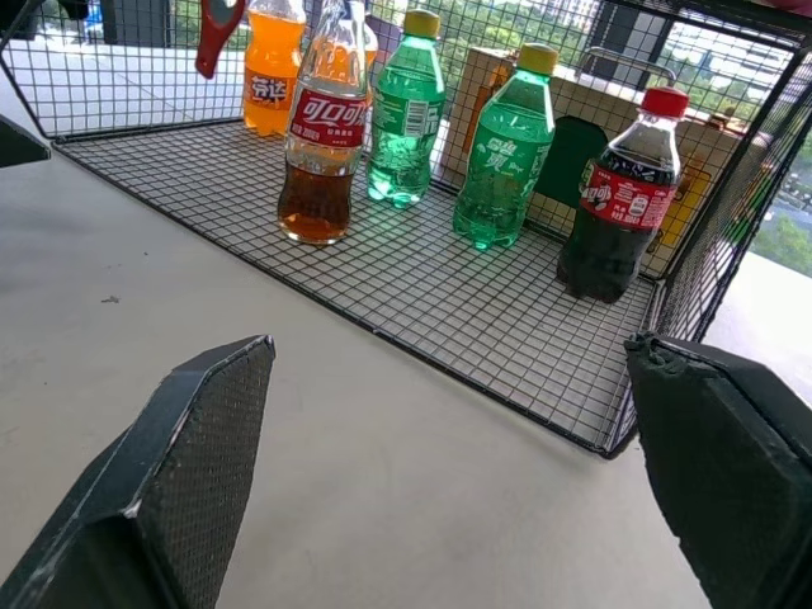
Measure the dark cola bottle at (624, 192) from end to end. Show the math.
Physical size ≈ 15.8 cm
Endpoints: (578, 296), (672, 88)
Apparent size = √((672 - 578)² + (296 - 88)²) = 228 px
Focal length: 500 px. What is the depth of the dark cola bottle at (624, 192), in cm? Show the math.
Depth = focal length × physical size / apparent size = 500 × 15.8 / 228 = 34.6 cm
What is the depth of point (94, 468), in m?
0.062
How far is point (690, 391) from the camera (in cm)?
7.7
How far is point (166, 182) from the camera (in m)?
0.402
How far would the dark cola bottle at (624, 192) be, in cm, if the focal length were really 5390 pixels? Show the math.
Depth = focal length × physical size / apparent size = 5390 × 15.8 / 228 = 373.5 cm
